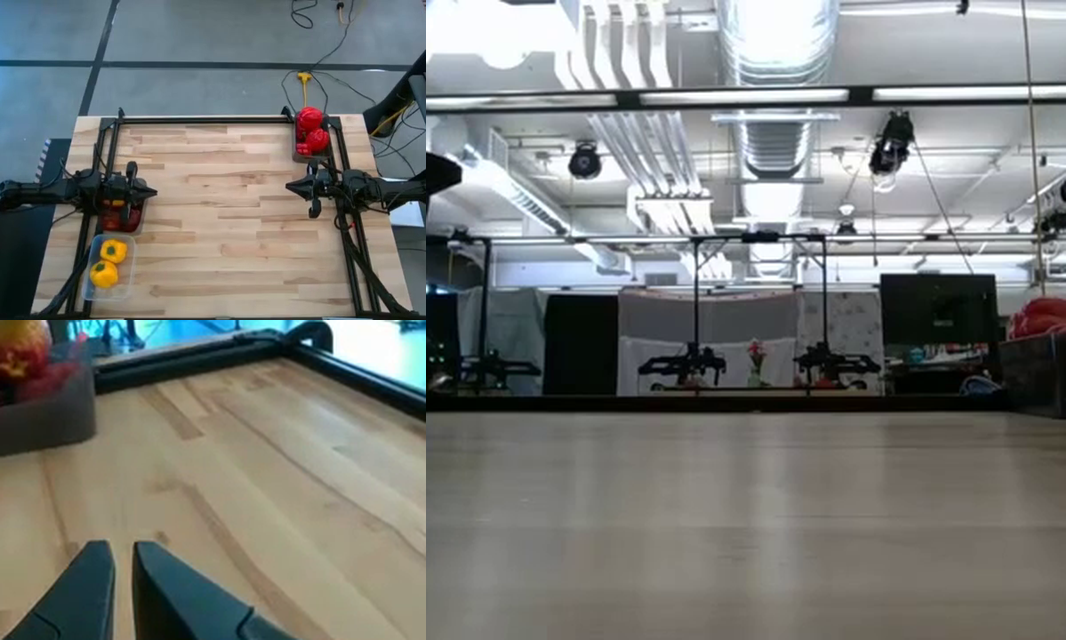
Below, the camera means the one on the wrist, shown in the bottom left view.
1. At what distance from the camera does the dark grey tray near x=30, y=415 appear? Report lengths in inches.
About 22.2 in.
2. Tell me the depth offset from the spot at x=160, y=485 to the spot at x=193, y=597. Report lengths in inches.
About -16.3 in.
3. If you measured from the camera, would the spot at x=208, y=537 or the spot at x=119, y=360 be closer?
The spot at x=208, y=537.
